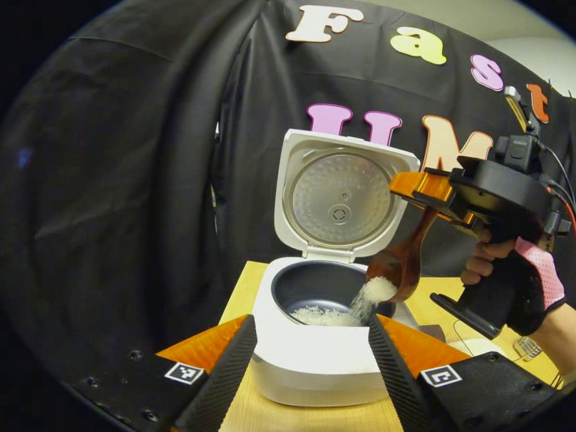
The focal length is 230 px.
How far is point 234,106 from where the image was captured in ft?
2.12

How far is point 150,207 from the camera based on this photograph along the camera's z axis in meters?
0.51

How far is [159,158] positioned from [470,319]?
2.186ft

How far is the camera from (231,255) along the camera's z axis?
771 millimetres

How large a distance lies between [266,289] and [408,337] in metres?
0.24

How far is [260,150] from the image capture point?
71.2 cm

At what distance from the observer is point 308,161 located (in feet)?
1.16

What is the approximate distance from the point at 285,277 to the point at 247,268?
12.17 inches

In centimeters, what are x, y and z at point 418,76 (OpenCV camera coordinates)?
(46.3, -60.4, 58.9)

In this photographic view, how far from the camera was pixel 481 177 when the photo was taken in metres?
0.10

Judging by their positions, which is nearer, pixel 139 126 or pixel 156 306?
pixel 139 126

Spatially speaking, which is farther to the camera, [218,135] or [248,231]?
[248,231]

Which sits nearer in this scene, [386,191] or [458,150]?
[386,191]

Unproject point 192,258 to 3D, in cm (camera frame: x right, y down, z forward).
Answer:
(-30.5, 14.9, 66.6)

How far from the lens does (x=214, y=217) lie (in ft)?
2.46

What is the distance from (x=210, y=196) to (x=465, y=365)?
752 millimetres

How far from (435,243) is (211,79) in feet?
3.44

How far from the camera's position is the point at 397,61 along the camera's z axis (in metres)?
0.59

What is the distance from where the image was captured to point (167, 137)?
50.9 cm

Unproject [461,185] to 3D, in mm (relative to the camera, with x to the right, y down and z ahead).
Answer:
(112, -24, 116)

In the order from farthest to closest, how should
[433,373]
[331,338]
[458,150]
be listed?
[458,150] > [331,338] > [433,373]

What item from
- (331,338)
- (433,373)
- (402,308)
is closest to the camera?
(433,373)

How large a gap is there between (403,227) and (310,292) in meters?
0.54
